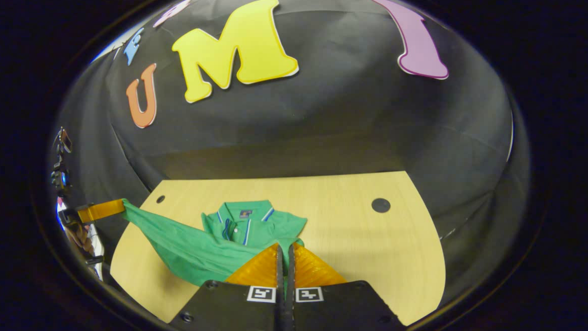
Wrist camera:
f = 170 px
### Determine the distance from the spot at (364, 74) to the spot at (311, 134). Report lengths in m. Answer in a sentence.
The direct distance between the spot at (364, 74) and the spot at (311, 134) works out to 0.211 m.

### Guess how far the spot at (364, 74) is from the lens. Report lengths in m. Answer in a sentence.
The camera sees the spot at (364, 74) at a depth of 0.264 m.

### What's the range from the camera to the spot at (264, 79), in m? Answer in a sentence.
Looking through the camera, the spot at (264, 79) is about 0.311 m away.

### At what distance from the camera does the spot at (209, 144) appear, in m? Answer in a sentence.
In this image, the depth of the spot at (209, 144) is roughly 0.444 m.

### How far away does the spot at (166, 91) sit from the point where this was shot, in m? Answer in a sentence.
The spot at (166, 91) appears at a camera distance of 0.345 m.

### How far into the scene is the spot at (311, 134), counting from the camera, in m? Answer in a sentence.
From the viewpoint of this photo, the spot at (311, 134) is 0.388 m away.

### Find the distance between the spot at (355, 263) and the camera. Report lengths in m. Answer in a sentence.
Looking through the camera, the spot at (355, 263) is about 0.253 m away.

